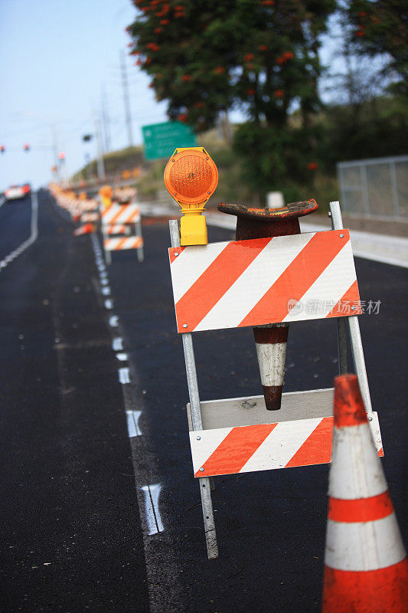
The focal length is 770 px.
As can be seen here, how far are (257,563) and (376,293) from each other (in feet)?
26.1

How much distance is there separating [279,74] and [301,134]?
280 cm

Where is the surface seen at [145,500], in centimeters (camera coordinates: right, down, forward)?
(-35, 114, 455)

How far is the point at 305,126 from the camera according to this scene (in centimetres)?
2939

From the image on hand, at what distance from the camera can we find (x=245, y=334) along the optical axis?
9523 mm

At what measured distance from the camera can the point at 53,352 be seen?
9.06 metres

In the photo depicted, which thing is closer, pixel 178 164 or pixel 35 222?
pixel 178 164

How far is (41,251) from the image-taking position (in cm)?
2427

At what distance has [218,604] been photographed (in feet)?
11.0

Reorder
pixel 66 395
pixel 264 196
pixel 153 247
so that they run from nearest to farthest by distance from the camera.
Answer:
pixel 66 395 → pixel 153 247 → pixel 264 196

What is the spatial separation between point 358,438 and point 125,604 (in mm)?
1364

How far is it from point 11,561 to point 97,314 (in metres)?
7.68

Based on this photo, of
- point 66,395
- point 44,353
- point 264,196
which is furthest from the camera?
point 264,196

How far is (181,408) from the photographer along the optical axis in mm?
6480

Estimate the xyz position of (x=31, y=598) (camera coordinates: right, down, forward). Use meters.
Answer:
(-0.78, 1.32, 3.50)

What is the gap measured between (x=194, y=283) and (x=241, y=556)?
1.35 meters

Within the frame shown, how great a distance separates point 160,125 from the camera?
39688 millimetres

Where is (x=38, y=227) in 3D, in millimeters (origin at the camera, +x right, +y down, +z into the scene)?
(-8161, -3873, 38219)

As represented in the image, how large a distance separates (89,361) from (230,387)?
2.14m

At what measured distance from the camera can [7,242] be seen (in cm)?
3022

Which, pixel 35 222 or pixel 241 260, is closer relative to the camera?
pixel 241 260

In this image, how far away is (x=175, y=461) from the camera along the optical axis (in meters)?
5.20
